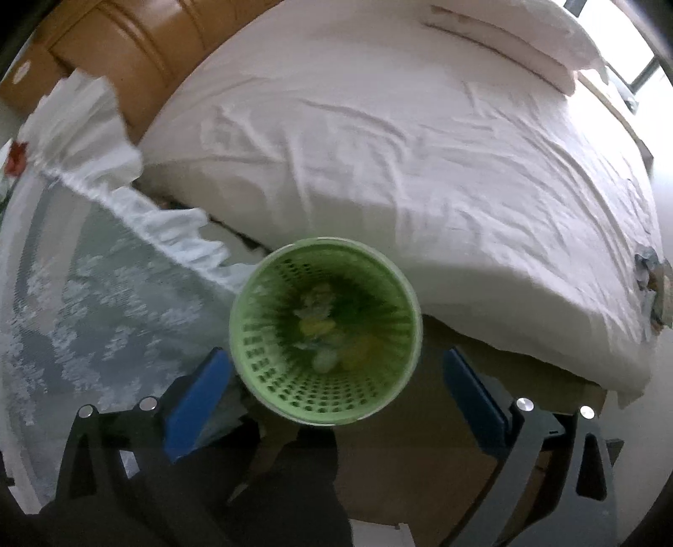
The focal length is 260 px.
**Question:** I'd like the distance from the camera to pixel (x=199, y=413).
A) 80 mm
B) 112 mm
C) 57 mm
**Answer:** A

**Question:** How far back from the lens is pixel (x=301, y=115)?
A) 803 mm
B) 441 mm
**Answer:** B

**Question:** Report the depth value at pixel (x=189, y=204).
A) 476 mm
B) 950 mm
**Answer:** A

**Question:** If you measured from the camera, would pixel (x=214, y=227) or pixel (x=148, y=301) be closer?
A) pixel (x=214, y=227)
B) pixel (x=148, y=301)
**Answer:** B

**Question:** How far from the camera would you say pixel (x=274, y=288) is?
A) 851 mm
B) 226 mm
C) 439 mm
D) 1649 mm
**Answer:** C

